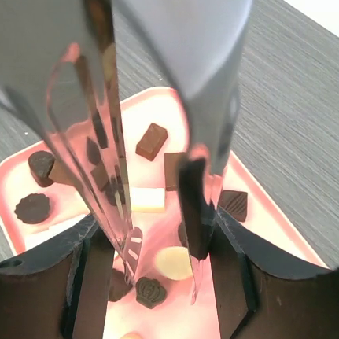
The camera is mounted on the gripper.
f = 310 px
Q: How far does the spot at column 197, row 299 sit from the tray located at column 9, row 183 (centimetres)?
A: Looks like 20.6 cm.
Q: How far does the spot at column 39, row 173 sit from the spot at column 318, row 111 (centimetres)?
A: Looks like 30.7 cm.
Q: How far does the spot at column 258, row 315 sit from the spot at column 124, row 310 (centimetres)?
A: Looks like 20.9 cm.
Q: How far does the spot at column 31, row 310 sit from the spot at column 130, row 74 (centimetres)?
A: Looks like 33.7 cm.
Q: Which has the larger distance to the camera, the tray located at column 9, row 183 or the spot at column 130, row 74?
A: The spot at column 130, row 74 is deeper.
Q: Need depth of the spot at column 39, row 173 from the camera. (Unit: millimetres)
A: The depth is 286 mm.
